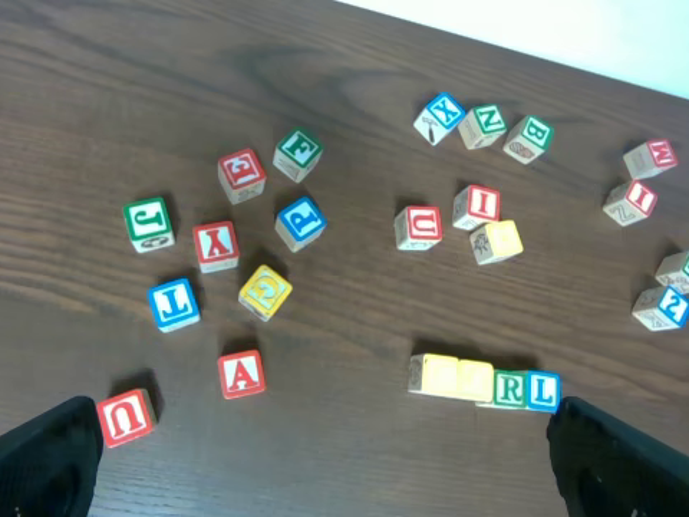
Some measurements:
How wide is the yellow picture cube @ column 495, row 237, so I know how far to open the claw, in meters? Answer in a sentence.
Measured across, the yellow picture cube @ column 495, row 237 comes to 0.040 m.
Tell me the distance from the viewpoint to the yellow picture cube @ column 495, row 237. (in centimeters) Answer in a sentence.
The estimated depth of the yellow picture cube @ column 495, row 237 from the camera is 40.7 cm.
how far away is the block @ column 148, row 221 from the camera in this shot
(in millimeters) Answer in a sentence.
The camera sees the block @ column 148, row 221 at a depth of 349 mm.
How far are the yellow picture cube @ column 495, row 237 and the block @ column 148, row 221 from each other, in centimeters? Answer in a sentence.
The estimated distance from the block @ column 148, row 221 to the yellow picture cube @ column 495, row 237 is 28.8 cm.
